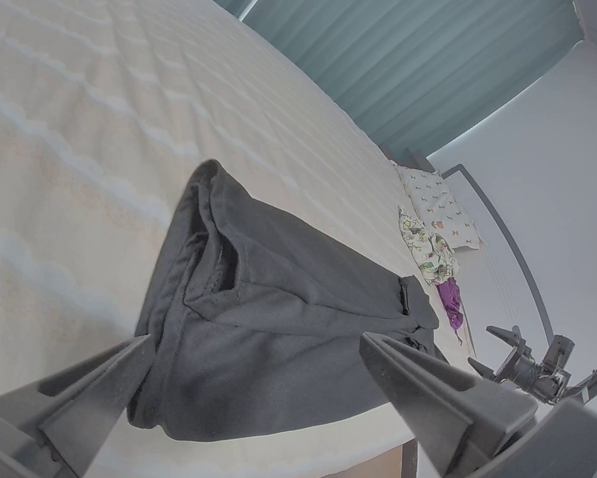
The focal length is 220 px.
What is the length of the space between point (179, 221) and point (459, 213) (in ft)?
5.377

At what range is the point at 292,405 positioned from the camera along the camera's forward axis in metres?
0.146

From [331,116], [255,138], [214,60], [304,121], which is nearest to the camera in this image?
[255,138]

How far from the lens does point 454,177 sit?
1.560 meters

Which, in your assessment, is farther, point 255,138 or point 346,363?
point 255,138

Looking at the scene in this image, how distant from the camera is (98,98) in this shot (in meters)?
0.128

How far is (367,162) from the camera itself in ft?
2.825

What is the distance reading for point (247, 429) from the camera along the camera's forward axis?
115 mm

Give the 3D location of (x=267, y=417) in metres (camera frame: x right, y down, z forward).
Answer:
(-0.016, 0.120, 0.128)

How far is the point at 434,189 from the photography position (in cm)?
143.9

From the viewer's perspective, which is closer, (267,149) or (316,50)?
(267,149)

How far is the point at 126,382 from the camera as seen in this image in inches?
2.40

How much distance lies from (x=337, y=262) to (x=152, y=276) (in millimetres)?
208

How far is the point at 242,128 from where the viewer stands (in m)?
0.281

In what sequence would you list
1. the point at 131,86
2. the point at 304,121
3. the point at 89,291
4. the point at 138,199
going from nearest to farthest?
the point at 89,291, the point at 138,199, the point at 131,86, the point at 304,121

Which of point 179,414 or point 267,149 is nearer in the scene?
point 179,414

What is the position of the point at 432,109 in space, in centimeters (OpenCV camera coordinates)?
(109.9, -98.9, 152.8)

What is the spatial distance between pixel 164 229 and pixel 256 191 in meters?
0.121

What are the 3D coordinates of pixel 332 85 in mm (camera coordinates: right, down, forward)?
(278, -1070, 1405)

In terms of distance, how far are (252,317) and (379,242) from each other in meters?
0.394

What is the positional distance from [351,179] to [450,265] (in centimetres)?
46.6

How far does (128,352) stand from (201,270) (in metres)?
0.070

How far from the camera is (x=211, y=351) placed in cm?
12.1
